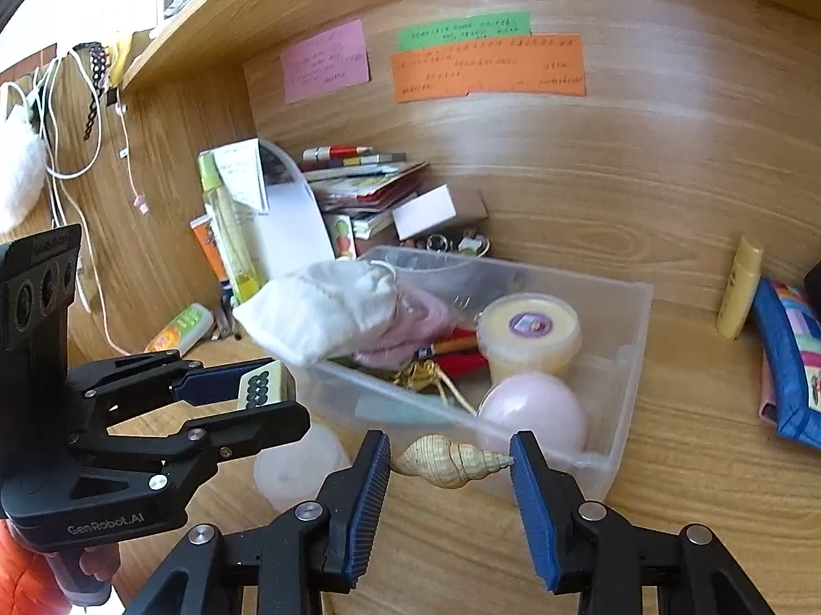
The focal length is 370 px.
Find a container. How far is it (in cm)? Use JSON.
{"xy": [527, 330], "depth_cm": 22.8}
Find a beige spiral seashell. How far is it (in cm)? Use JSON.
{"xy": [444, 462], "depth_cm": 11.1}
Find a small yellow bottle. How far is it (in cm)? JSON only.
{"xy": [744, 274], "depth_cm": 24.5}
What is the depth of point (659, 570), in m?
0.06
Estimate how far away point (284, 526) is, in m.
0.07
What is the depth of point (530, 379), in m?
0.20
